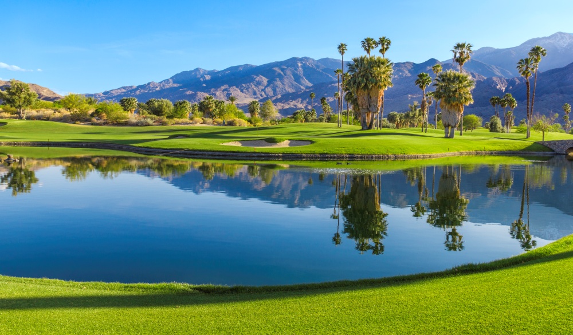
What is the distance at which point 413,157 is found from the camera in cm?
5612

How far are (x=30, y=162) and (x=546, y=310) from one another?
50198 millimetres

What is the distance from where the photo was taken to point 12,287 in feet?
30.0

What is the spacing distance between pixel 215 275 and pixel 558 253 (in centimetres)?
1048

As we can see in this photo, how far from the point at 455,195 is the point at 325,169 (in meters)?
15.8

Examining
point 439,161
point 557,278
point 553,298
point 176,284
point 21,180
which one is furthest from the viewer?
point 439,161

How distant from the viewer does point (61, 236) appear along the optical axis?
54.2 ft

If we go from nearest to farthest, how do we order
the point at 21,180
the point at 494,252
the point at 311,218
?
the point at 494,252
the point at 311,218
the point at 21,180

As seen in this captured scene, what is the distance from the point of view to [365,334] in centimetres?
627

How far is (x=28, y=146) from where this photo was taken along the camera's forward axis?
70.1m

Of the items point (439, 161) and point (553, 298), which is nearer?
point (553, 298)

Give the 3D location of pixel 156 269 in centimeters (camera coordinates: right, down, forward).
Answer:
(-419, 329, 1282)

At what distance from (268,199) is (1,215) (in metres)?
14.0

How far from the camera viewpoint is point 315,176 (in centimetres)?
3559

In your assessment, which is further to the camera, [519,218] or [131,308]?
[519,218]

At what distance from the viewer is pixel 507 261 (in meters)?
12.0

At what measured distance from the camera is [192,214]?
67.8 ft

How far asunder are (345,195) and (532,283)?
1805 cm

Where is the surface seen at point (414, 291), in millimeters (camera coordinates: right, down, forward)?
(2796, 2703, 8680)

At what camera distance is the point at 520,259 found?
40.0 feet

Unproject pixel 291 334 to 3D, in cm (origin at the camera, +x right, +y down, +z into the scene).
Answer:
(9, 265, 633)

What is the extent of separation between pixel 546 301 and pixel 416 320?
252 centimetres
